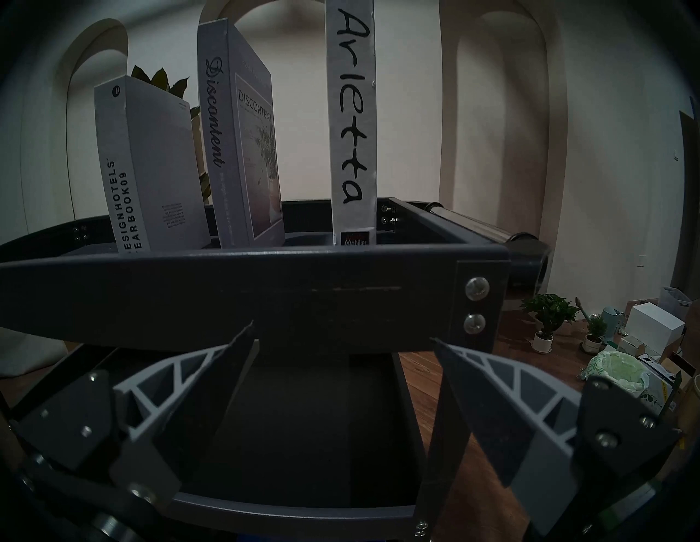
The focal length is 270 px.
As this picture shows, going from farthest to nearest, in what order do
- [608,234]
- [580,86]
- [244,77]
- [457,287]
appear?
[608,234] > [580,86] > [244,77] > [457,287]

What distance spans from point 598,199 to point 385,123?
142.2 cm

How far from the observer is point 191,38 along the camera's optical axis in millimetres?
1159

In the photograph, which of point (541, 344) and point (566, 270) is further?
point (566, 270)

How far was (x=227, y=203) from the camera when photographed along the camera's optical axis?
0.235 metres

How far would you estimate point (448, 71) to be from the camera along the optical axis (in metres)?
1.395

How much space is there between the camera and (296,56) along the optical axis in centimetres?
137.0

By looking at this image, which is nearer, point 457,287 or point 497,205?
point 457,287

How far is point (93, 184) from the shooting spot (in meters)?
1.567

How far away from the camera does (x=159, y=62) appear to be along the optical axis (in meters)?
1.191

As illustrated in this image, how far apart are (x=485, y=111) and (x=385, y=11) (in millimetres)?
803

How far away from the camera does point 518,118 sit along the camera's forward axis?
1462 millimetres

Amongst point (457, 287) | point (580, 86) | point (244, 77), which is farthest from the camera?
point (580, 86)

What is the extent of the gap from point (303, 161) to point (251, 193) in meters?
1.435

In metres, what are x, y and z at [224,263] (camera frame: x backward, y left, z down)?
(-0.116, 0.054, -0.003)

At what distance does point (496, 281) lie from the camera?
0.128m

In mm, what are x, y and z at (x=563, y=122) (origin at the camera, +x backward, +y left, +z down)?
(-1308, -1283, -874)

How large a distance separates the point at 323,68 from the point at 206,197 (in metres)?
0.987

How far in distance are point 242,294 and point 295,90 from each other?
170.1 cm

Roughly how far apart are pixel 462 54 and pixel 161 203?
1.835 meters

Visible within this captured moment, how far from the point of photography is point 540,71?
1.356 m

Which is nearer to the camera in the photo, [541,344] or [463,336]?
[463,336]

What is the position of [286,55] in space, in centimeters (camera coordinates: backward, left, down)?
(-136.8, 34.0, -123.5)
